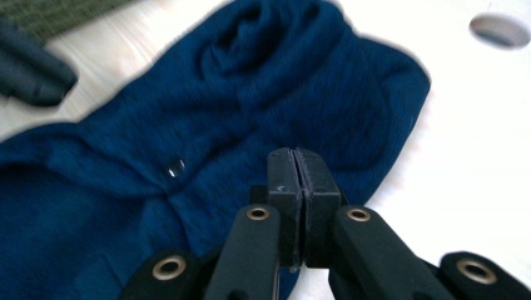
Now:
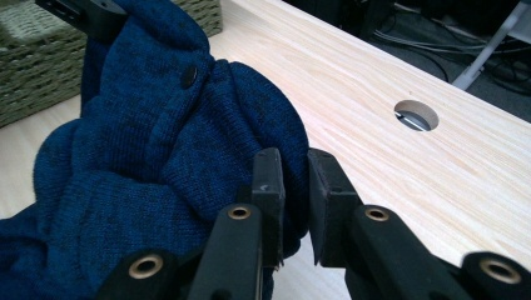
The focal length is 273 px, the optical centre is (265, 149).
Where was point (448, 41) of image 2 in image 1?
out of view
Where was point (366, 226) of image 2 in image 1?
on the gripper
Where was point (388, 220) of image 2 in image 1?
on the gripper
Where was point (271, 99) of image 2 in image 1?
moved
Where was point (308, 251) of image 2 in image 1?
hidden
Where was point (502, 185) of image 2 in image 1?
out of view
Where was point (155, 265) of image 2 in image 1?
on the gripper
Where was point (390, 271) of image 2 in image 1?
on the gripper
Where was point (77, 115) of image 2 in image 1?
[91, 43]
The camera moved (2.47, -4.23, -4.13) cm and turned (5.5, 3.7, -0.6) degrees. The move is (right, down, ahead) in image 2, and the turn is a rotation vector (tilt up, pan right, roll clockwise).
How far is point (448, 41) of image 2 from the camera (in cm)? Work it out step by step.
In image 1: out of view, so can't triangulate
Depth ≈ 162.5 cm
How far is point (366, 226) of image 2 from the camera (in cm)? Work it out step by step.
In image 1: it moves with the camera, so can't triangulate
Depth ≈ 6.3 cm
